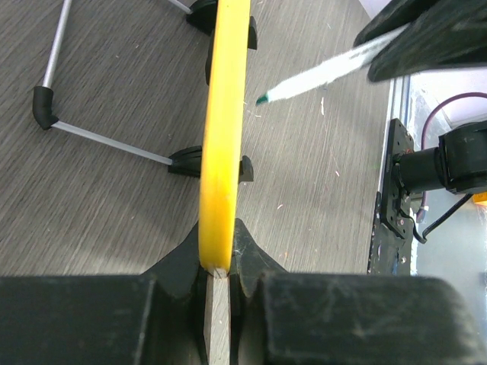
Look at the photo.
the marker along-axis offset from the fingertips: 5.5 centimetres
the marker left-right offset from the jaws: 5.6 centimetres to the right
